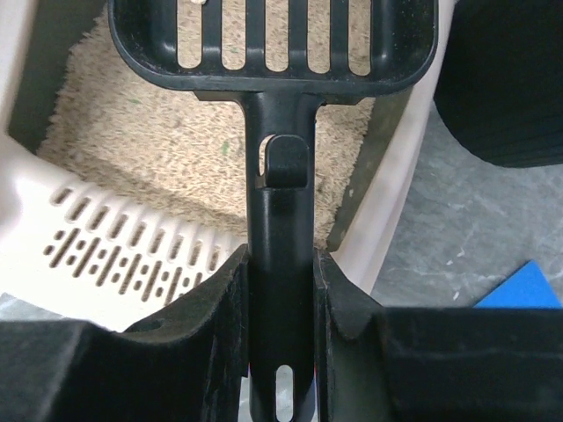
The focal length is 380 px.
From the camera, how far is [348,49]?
129mm

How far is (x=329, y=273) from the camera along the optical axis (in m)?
0.112

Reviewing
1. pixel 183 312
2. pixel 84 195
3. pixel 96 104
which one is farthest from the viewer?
pixel 96 104

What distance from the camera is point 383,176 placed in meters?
0.238

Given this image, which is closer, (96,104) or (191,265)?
(191,265)

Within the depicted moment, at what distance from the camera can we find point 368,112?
0.329m

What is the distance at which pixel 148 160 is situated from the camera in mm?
292

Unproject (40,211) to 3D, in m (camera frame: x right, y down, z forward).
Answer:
(-0.137, 0.000, 0.224)

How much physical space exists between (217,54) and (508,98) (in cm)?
25.3

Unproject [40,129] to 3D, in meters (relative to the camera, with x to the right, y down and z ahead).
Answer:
(-0.173, -0.058, 0.280)

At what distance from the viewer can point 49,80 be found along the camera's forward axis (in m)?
0.273

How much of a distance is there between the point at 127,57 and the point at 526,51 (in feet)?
0.853

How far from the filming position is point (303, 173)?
11.7 cm

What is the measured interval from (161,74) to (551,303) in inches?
16.39

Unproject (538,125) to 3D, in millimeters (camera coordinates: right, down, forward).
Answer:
(193, -64, 275)

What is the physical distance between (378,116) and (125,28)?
23.9 centimetres

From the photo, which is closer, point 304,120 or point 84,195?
point 304,120

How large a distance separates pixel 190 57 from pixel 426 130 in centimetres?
28.3

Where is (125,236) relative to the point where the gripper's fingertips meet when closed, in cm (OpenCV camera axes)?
(-9.6, -0.3, 8.5)

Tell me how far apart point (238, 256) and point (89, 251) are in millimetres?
137

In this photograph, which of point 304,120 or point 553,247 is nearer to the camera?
point 304,120

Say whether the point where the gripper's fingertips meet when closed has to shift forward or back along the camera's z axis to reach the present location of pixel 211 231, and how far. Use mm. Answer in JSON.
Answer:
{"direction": "forward", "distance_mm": 105}

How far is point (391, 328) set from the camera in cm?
3.5

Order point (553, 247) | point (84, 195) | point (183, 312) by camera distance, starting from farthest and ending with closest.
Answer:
1. point (553, 247)
2. point (84, 195)
3. point (183, 312)

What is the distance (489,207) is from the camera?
0.364 m

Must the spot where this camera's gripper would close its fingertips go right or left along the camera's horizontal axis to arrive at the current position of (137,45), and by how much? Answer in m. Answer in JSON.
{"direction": "left", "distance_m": 0.047}

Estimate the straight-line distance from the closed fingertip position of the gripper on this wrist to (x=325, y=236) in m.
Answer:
0.170
